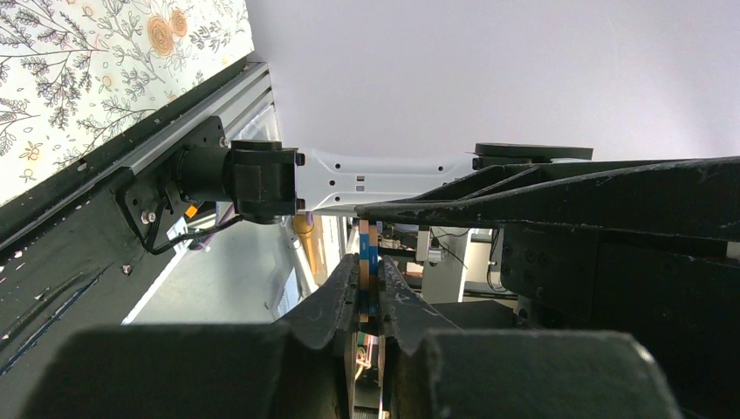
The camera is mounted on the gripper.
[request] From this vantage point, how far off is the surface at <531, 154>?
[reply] 38.7 cm
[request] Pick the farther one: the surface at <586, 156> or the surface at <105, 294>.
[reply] The surface at <586, 156>
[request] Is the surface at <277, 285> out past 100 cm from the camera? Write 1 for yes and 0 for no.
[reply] 0
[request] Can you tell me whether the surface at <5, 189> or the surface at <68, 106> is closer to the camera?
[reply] The surface at <5, 189>
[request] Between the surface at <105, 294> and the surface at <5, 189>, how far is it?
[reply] 12.1 cm
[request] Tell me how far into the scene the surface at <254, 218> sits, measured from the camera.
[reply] 40.3 cm
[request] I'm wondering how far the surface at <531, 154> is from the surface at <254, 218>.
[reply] 30.0 cm
